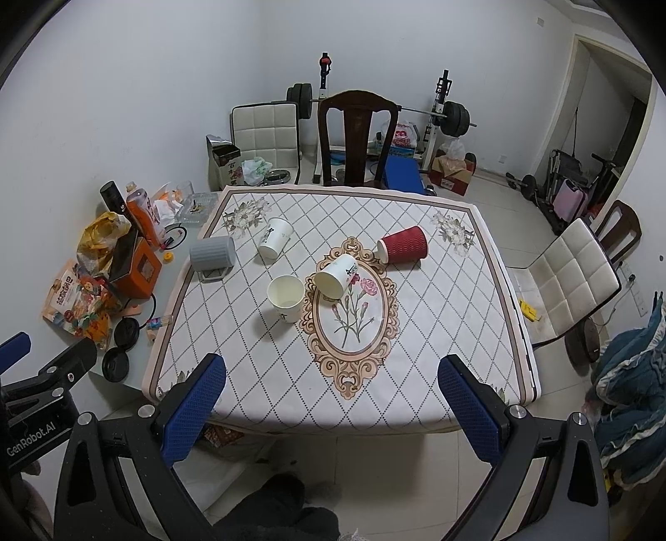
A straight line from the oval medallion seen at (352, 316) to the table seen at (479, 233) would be 52.5 centimetres long.
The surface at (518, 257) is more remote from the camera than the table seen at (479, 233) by 95.2 centimetres.
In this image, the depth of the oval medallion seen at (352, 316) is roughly 54.9 centimetres.
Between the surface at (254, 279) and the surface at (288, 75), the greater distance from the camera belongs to the surface at (288, 75).
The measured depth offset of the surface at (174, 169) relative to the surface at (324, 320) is 28.6 centimetres.
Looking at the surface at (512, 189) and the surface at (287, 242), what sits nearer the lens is the surface at (287, 242).
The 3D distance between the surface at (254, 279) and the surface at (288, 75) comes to 211.4 centimetres.
